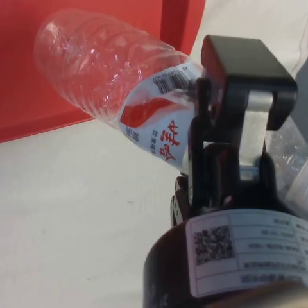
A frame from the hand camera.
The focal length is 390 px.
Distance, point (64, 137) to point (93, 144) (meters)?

0.042 m or so.

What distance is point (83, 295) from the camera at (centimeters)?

It's 65.4 cm away.

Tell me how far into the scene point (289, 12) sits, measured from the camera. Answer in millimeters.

Roughly 525 mm.

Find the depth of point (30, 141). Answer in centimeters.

It's about 42.7 cm away.

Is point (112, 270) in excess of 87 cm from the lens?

no

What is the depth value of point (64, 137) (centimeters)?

The depth is 44.8 cm.

